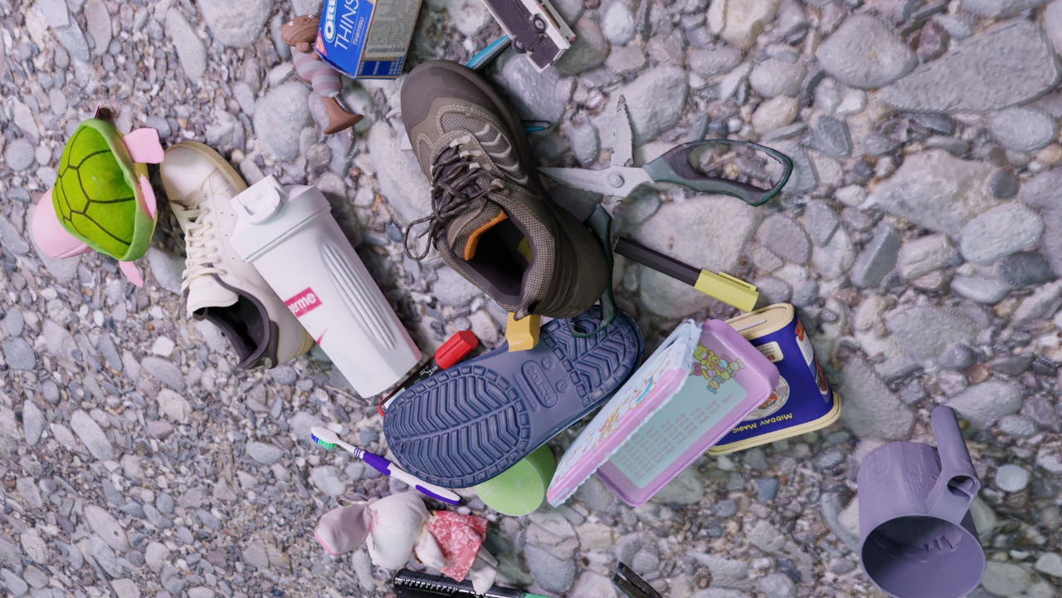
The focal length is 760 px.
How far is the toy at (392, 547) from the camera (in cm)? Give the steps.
Edges: (319, 517), (496, 561)
Physical span across the line of sight ≈ 19.4 cm
Apparent span = √((496 - 319)² + (561 - 517)²) = 182 px
Depth = focal length × physical span / apparent span = 760 × 19.4 / 182 = 81.0 cm
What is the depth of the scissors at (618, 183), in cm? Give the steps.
Edges: (539, 168), (754, 304)
Physical span across the line of sight ≈ 20.4 cm
Apparent span = √((754 - 539)² + (304 - 168)²) = 254 px
Depth = focal length × physical span / apparent span = 760 × 20.4 / 254 = 61.0 cm
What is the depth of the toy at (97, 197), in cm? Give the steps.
Edges: (105, 107), (54, 257)
Physical span across the line of sight ≈ 15.8 cm
Apparent span = √((105 - 54)² + (257 - 107)²) = 158 px
Depth = focal length × physical span / apparent span = 760 × 15.8 / 158 = 76.0 cm
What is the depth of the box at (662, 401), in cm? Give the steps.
Edges: (726, 322), (554, 505)
Physical span across the line of sight ≈ 20.1 cm
Apparent span = √((726 - 554)² + (505 - 322)²) = 251 px
Depth = focal length × physical span / apparent span = 760 × 20.1 / 251 = 60.9 cm
